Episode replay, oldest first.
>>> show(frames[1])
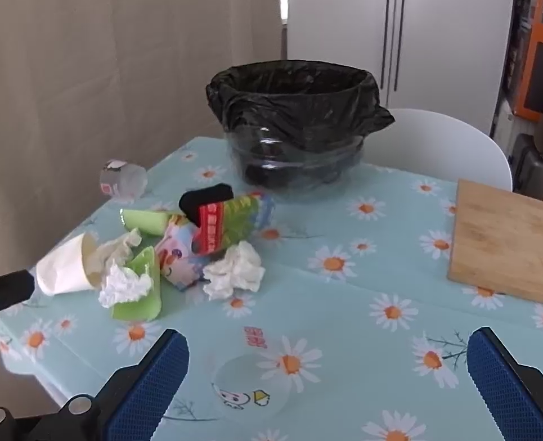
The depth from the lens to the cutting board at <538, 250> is 39 centimeters.
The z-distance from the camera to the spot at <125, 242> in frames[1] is 46 centimeters.
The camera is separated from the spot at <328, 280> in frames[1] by 42 centimeters.
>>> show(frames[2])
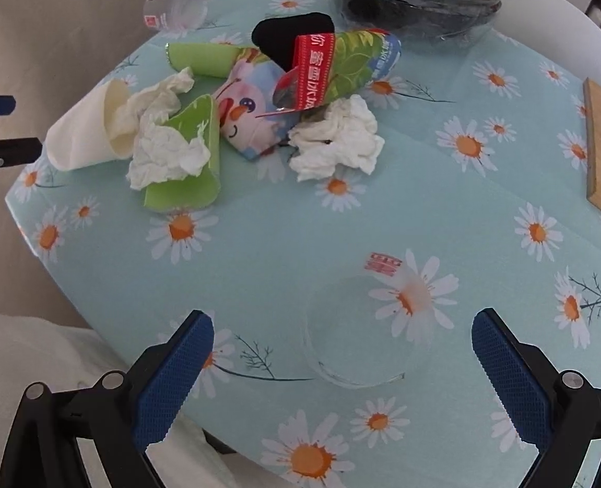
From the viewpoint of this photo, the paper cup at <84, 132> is 23 centimeters away.
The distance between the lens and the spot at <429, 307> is 21 centimeters.
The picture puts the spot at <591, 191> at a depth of 22 centimeters.
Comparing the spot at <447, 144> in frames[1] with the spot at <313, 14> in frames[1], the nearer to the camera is the spot at <447, 144> in frames[1].
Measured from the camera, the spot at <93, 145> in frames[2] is 23 centimeters away.
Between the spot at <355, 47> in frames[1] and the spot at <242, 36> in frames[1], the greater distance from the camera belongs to the spot at <355, 47> in frames[1].
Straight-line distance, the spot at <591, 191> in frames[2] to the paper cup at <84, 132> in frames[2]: 50 centimeters.
